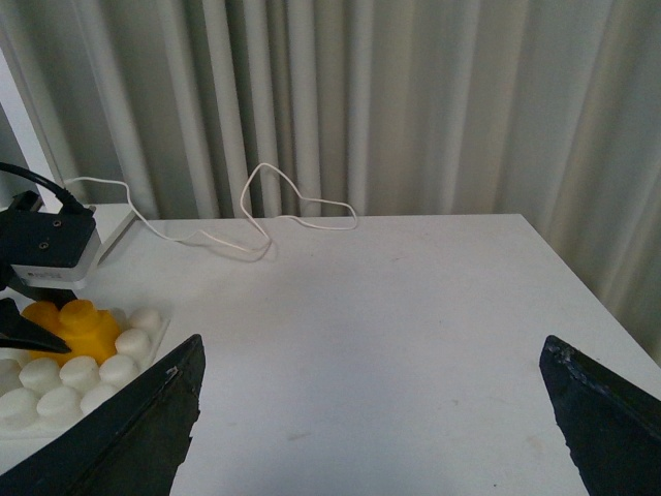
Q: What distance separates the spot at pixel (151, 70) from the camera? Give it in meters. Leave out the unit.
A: 0.557
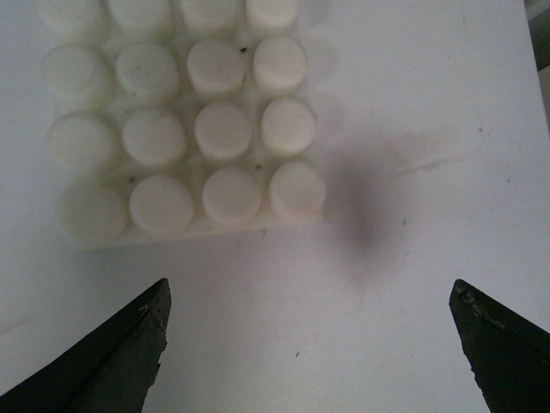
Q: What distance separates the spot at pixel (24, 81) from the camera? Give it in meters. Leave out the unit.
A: 0.174
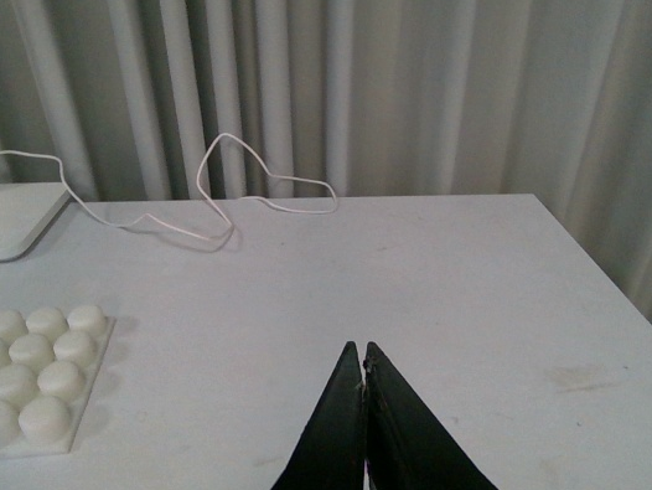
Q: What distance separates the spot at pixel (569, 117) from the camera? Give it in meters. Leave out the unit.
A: 0.589
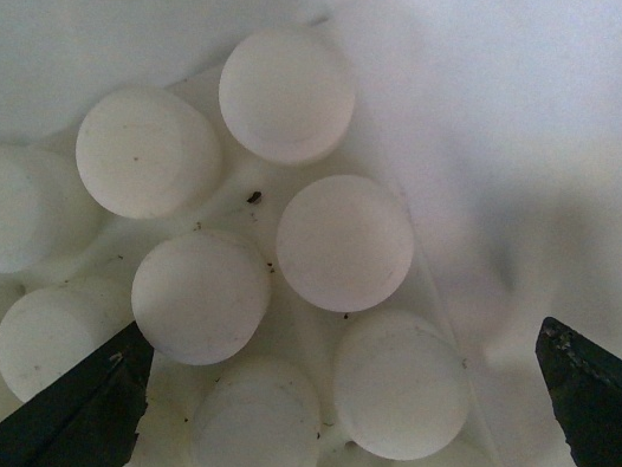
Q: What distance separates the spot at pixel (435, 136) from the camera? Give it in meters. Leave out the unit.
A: 0.107
